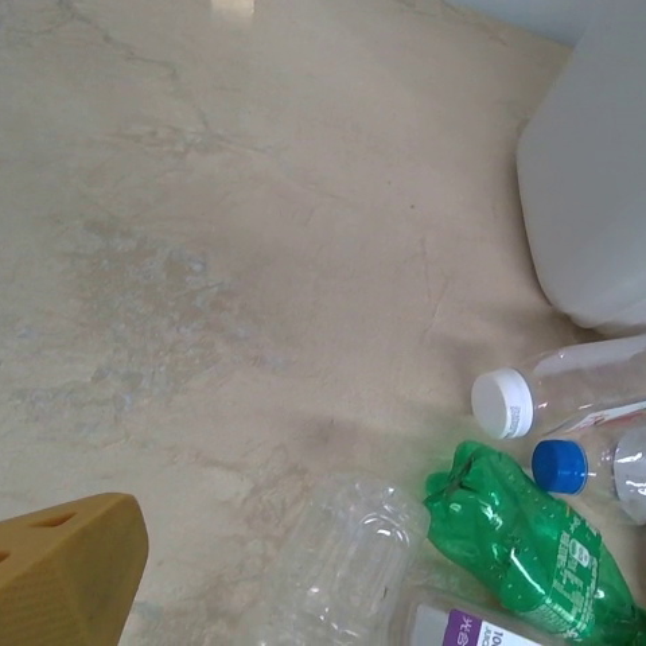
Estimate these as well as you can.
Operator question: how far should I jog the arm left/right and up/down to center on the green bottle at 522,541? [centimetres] Right: 6.3cm, then down: 14.7cm
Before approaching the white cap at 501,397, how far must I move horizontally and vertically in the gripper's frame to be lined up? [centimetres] Right: 5.7cm, then down: 9.5cm
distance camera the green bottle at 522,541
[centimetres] 26.7cm
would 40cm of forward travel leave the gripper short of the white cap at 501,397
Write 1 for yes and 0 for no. 0
